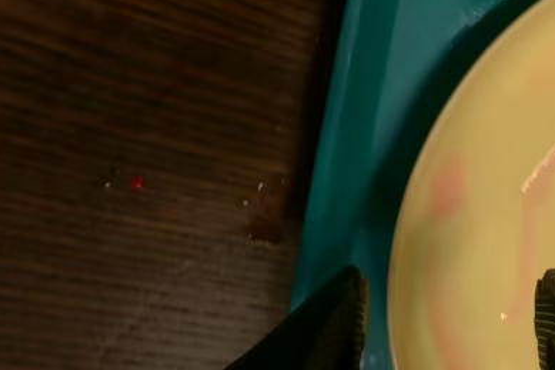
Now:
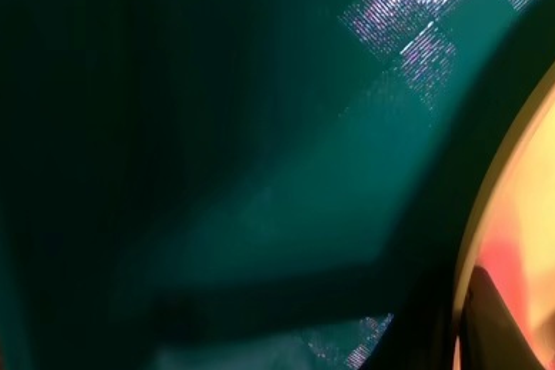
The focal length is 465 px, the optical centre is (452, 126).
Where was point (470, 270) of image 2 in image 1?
on the gripper
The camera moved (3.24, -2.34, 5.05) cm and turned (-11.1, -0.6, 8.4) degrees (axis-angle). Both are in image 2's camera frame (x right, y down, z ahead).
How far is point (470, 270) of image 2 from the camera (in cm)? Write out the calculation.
In image 1: it moves with the camera, so can't triangulate
Depth by eye ≈ 8.9 cm
